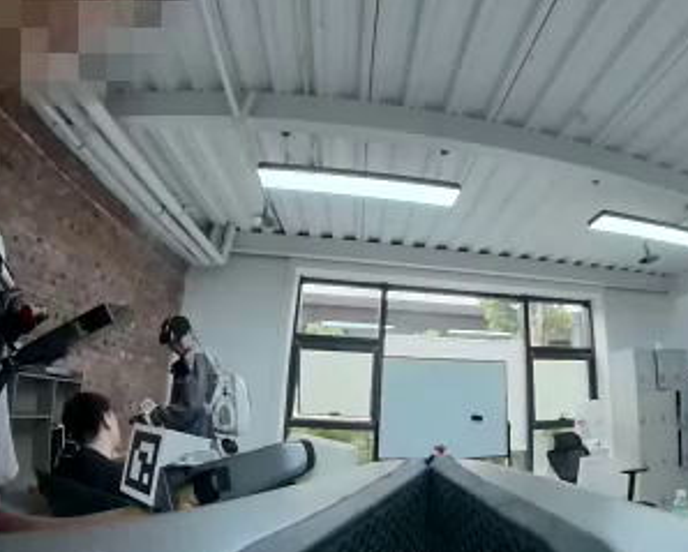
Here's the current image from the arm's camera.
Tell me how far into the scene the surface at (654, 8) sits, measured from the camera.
0.91 m
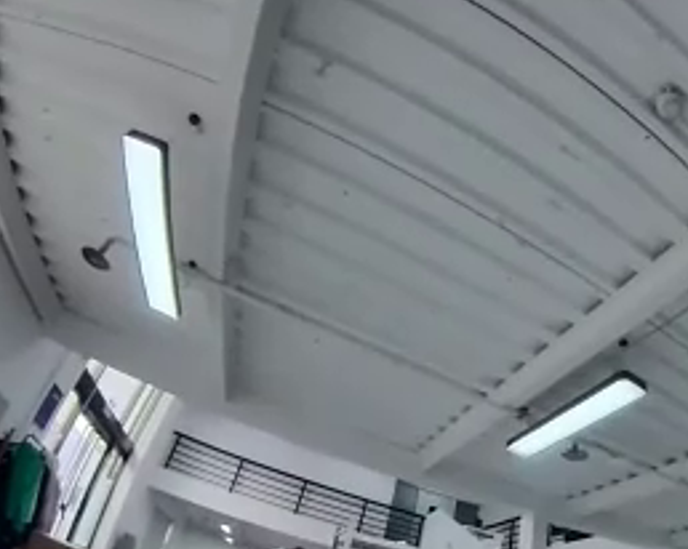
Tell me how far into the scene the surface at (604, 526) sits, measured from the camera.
3.43 m
